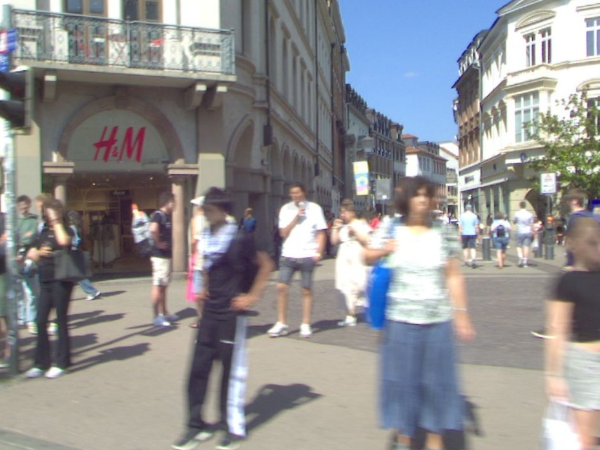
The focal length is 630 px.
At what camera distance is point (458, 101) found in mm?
66233

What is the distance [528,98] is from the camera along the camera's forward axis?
38.3 metres

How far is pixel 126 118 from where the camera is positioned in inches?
617

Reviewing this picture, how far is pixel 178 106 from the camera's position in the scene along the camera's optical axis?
14.6 meters

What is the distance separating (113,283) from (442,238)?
11.4 meters

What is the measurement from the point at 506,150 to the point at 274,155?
2203cm

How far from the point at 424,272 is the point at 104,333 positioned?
5.50 metres

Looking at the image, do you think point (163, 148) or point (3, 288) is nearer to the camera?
point (3, 288)

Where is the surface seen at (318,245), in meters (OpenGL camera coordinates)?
(0.21, -0.25, -7.82)

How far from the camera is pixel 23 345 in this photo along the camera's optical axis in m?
7.13

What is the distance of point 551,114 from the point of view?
37.5 metres

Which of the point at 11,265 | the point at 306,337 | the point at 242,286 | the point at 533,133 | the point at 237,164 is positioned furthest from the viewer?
the point at 533,133

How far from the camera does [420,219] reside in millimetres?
3868

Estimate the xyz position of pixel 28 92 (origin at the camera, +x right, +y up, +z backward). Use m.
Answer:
(-2.58, 1.21, -5.88)

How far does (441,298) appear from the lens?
3.77m

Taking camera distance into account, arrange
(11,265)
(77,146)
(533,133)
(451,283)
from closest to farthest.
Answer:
(451,283) → (11,265) → (77,146) → (533,133)

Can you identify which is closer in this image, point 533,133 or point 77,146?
point 77,146

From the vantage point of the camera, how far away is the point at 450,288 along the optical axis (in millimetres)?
3820

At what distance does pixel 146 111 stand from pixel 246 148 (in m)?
3.99

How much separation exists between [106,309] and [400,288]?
7282 millimetres

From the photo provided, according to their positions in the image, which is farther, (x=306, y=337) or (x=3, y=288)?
(x=306, y=337)

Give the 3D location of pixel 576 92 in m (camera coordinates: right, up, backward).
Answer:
(15.44, 7.14, -36.79)

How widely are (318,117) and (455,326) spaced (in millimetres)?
31559
